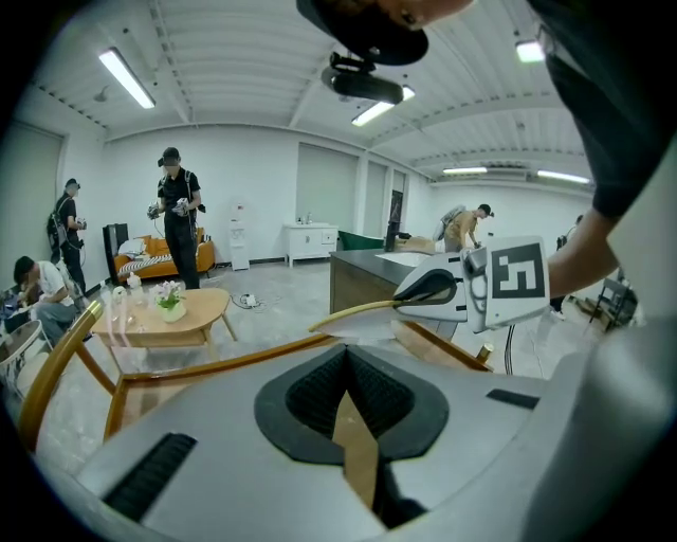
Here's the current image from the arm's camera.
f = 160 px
Find a white cabinet. Give the pixel, then the depth in cm. If something is missing from the image, reply skip.
=> 310,242, 292 centimetres
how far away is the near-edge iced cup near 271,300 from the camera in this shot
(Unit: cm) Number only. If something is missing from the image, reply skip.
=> skip
What depth does the camera see the low table near 206,308 at? (Unit: cm) Number only. If something is missing from the image, reply skip.
=> 69
